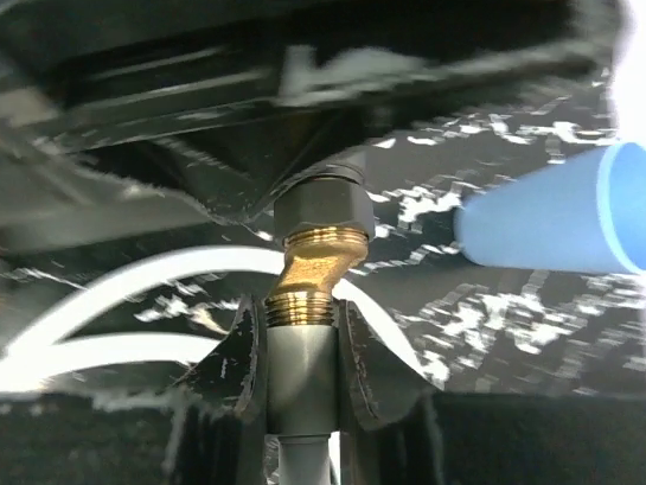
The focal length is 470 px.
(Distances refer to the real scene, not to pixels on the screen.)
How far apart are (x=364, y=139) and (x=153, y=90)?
41 mm

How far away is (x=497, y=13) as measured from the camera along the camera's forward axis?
68mm

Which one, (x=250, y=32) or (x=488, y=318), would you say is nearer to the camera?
(x=250, y=32)

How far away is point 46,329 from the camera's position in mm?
224

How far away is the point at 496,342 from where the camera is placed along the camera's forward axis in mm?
397

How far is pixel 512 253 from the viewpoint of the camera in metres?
0.343

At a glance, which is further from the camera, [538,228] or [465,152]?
[465,152]

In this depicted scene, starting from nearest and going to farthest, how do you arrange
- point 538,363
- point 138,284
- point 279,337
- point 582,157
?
point 279,337, point 138,284, point 582,157, point 538,363

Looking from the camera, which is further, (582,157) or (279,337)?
(582,157)

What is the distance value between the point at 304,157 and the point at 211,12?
0.053 meters

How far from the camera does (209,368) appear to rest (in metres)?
0.097

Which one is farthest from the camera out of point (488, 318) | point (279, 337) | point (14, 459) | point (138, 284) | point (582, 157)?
point (488, 318)

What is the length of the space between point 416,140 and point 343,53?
0.315m

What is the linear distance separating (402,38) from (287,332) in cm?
7.8

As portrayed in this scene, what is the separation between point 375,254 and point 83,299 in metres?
0.195

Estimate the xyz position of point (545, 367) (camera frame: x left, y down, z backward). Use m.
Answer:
(-0.205, 0.115, -0.427)

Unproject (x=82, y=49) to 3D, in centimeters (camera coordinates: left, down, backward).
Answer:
(3.5, -2.8, -6.6)

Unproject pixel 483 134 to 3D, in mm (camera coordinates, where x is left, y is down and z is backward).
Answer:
(-142, -96, -414)

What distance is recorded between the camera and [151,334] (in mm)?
257

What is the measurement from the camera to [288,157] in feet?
0.372

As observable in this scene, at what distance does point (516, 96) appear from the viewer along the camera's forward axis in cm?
7.4

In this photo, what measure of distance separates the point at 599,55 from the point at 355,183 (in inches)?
3.13

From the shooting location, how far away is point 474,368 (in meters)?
0.381
